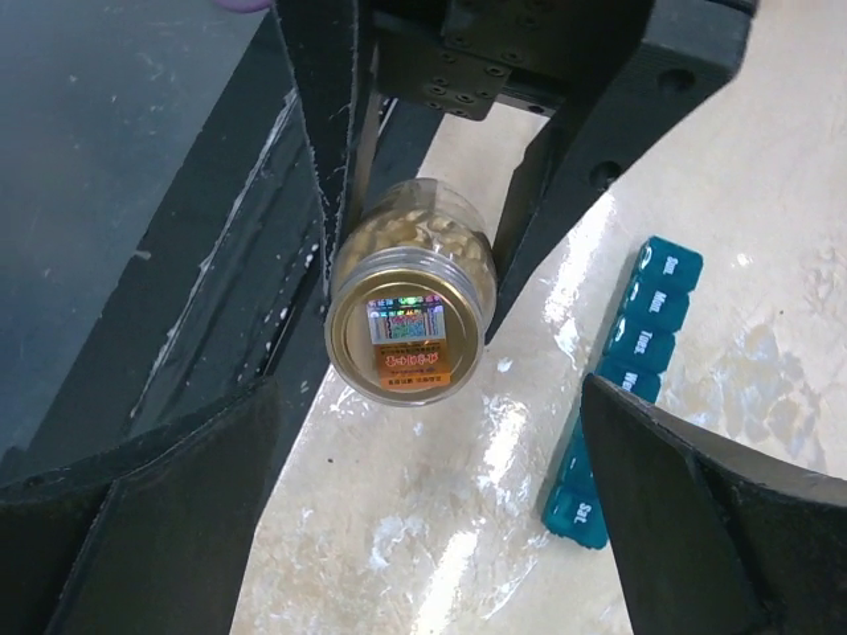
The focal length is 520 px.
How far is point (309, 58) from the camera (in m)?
0.12
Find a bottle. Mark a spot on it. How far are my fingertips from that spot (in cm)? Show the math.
Where the fingertips would meet: pixel (429, 388), depth: about 14.9 cm
Bottle: pixel (410, 314), depth: about 12.5 cm
Forward = object depth - fingertip depth = 12.5 - 14.9 = -2.4 cm
Right of the fingertips: about -0.4 cm
Down from the fingertips: about -2.1 cm
Straight-line distance = sqrt(forward^2 + right^2 + down^2) = sqrt((-2.4)^2 + (-0.4)^2 + (-2.1)^2) = 3.2 cm
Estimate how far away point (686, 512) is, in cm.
8.6
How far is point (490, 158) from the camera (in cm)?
37.3
